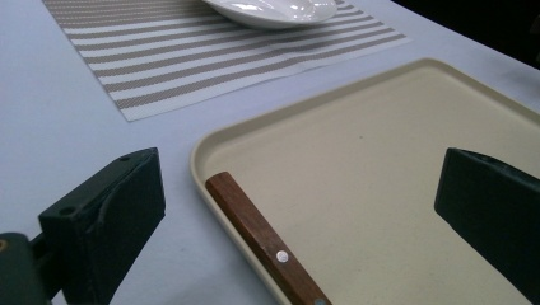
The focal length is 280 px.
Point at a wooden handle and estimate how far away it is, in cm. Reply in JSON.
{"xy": [294, 282], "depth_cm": 12.9}
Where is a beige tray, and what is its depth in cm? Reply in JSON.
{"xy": [333, 162], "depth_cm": 20.9}
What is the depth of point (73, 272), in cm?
5.6
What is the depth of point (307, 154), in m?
0.208
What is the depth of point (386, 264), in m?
0.160
